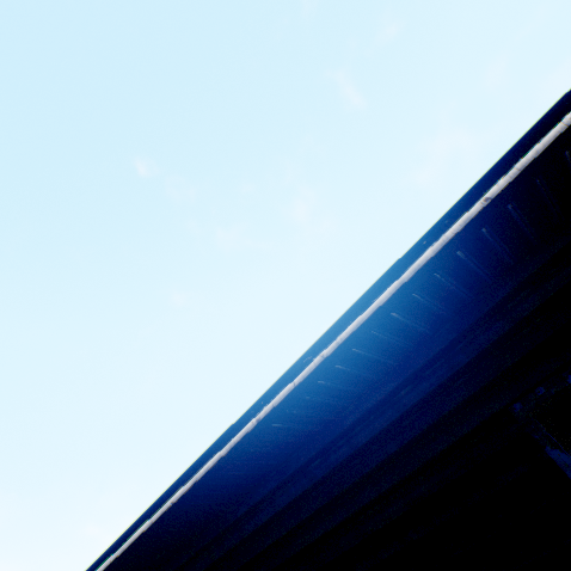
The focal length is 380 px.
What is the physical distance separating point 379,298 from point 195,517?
3.98 metres

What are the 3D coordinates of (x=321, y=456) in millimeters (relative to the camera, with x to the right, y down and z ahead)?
(416, 1987, 4393)

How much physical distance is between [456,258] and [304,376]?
5.32 ft

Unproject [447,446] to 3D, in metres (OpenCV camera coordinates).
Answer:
(1.47, 1.48, 3.55)

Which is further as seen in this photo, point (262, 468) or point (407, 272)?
point (262, 468)

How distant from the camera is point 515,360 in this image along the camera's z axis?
341 centimetres

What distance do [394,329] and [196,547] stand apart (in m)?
4.37

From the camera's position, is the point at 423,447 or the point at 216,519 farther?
the point at 216,519

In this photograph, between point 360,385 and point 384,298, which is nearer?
point 384,298

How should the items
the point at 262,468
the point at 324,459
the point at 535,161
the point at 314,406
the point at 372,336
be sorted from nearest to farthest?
the point at 535,161
the point at 372,336
the point at 314,406
the point at 324,459
the point at 262,468

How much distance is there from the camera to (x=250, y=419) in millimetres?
3613

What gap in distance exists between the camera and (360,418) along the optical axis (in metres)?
4.22

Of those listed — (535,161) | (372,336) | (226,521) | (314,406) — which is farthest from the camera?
(226,521)

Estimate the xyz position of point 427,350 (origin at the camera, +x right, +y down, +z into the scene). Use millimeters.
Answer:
(1431, 673, 3958)

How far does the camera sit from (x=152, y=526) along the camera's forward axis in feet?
13.9

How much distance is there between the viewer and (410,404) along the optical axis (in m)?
3.90

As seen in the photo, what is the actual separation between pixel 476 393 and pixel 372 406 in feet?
3.48

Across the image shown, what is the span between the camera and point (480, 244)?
3254mm

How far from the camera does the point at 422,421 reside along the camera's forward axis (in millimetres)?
3769

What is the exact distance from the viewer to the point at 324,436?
4455 millimetres

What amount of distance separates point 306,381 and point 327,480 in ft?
5.25

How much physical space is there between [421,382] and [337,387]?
83 cm

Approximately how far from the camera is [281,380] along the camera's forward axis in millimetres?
3416
